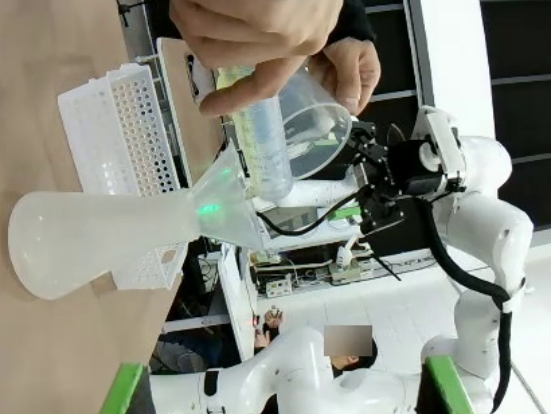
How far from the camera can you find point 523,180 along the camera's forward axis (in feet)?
15.827

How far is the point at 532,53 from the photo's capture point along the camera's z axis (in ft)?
14.176

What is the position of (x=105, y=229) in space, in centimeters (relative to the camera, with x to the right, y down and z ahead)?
(-14.5, 1.8, 39.7)

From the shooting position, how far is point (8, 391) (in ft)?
1.096

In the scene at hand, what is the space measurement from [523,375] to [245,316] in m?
2.392

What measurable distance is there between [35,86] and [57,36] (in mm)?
109

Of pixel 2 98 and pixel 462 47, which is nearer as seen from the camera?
pixel 2 98

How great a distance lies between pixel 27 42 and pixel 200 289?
2.365m

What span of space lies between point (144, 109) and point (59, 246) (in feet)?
1.108

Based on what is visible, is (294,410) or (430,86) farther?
(430,86)

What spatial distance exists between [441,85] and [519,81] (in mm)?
990

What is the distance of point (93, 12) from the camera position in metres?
0.701

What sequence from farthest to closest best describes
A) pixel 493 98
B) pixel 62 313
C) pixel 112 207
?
pixel 493 98
pixel 62 313
pixel 112 207

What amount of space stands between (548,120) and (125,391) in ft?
17.897

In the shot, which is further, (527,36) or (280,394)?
(527,36)

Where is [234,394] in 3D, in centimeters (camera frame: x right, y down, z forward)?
(-7.5, 33.4, 82.2)

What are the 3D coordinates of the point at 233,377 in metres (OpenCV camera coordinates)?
(-0.078, 0.308, 0.845)

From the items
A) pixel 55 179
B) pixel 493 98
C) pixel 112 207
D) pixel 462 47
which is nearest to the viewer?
pixel 112 207

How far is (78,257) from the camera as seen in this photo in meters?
0.400

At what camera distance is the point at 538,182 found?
4845mm

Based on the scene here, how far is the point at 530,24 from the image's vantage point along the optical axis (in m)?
4.211

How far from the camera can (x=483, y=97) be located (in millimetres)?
4268

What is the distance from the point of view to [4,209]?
1.290 ft
